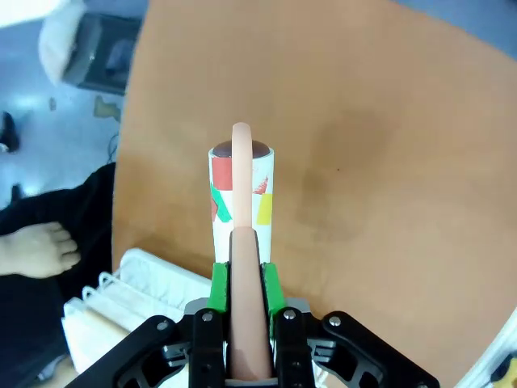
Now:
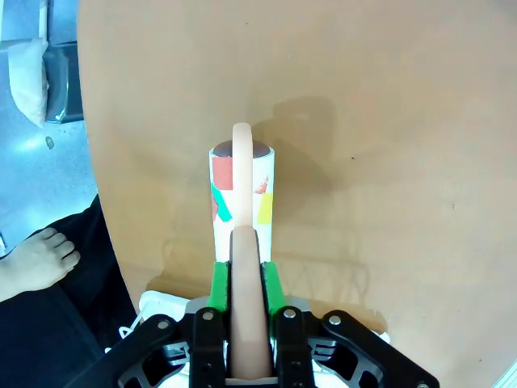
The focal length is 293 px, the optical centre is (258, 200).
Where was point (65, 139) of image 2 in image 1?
[67, 105]
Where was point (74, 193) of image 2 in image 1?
[61, 161]
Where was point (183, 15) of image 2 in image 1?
[237, 24]
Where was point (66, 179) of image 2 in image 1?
[57, 145]
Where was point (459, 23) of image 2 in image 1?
[445, 81]
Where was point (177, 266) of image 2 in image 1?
[167, 232]
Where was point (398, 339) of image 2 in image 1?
hidden
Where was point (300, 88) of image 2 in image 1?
[312, 104]
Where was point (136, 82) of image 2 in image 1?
[181, 65]
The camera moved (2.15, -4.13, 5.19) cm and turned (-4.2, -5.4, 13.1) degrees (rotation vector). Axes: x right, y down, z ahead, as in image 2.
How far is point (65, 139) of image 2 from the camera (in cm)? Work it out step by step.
In image 1: (67, 105)
Lens distortion: too large to triangulate
Depth ≈ 133.0 cm
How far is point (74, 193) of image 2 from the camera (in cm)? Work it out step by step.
In image 1: (61, 161)
Lens distortion: too large to triangulate
Depth ≈ 146.2 cm
